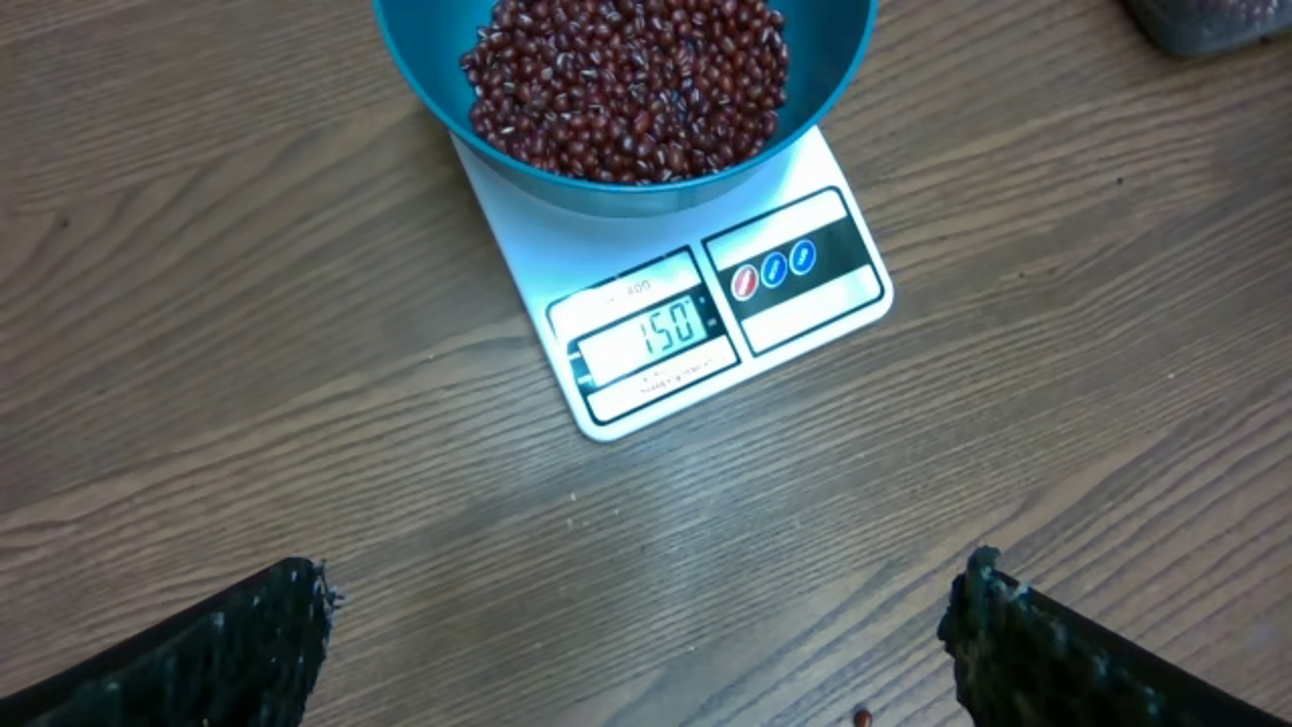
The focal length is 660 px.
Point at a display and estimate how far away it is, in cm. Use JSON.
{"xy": [657, 334], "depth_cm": 27.9}
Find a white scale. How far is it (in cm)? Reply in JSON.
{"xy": [679, 299], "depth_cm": 28.1}
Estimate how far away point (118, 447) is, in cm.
27.3
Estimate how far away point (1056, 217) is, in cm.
32.1
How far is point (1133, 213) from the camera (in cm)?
32.4
